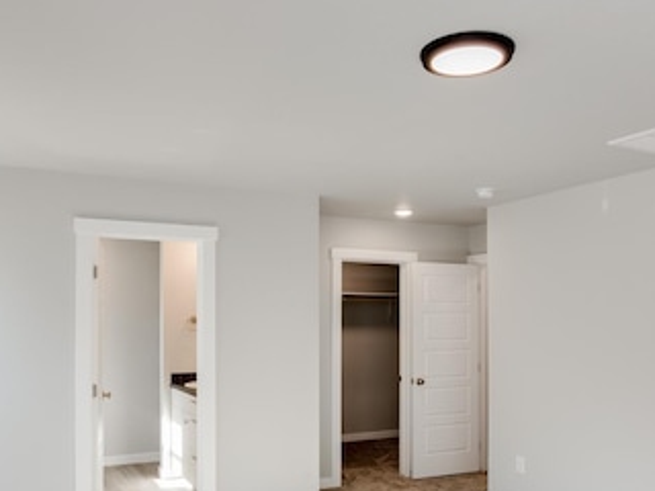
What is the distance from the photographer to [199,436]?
442 centimetres

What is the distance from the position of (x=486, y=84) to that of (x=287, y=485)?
3227 mm

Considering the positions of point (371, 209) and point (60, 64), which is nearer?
point (60, 64)

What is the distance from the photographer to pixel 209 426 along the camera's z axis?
14.4ft

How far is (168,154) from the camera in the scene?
12.3 ft

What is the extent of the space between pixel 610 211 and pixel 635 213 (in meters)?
0.19

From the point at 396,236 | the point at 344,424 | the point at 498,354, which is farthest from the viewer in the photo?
the point at 344,424

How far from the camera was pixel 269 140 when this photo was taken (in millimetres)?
3477

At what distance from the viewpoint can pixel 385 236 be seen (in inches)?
243

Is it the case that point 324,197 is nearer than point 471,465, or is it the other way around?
point 324,197

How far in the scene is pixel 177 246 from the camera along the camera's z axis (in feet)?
21.2

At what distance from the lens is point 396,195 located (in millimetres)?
5011

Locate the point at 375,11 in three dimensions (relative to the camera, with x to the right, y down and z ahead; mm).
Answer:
(146, -701, 2063)

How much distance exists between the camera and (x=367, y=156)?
12.6ft

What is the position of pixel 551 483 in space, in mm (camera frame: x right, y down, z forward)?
(1655, 1764, 4629)

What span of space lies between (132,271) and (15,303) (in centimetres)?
279

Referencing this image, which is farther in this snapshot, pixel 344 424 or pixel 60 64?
pixel 344 424

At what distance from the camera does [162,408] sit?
622cm

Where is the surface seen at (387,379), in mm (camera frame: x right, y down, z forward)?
(754, 1687, 7966)

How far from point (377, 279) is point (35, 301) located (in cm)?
479

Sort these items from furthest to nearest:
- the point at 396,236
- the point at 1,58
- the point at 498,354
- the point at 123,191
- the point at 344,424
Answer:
1. the point at 344,424
2. the point at 396,236
3. the point at 498,354
4. the point at 123,191
5. the point at 1,58

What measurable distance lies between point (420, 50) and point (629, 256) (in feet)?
8.60

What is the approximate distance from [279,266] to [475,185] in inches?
59.8
